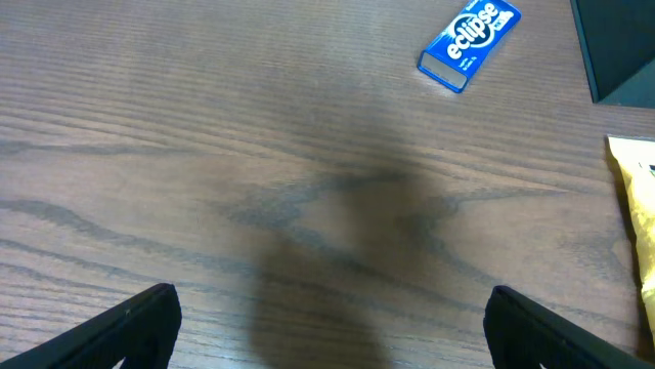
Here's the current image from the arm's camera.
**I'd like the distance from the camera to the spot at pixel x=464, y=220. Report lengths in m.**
0.207 m

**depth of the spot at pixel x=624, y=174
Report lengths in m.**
0.208 m

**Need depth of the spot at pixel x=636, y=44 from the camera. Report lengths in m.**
0.213 m

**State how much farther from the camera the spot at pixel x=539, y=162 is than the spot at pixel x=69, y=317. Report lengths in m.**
0.034 m

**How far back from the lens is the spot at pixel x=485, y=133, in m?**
0.229 m

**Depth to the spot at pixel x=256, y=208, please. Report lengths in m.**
0.210 m

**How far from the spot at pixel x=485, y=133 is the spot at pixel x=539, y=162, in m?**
0.040 m

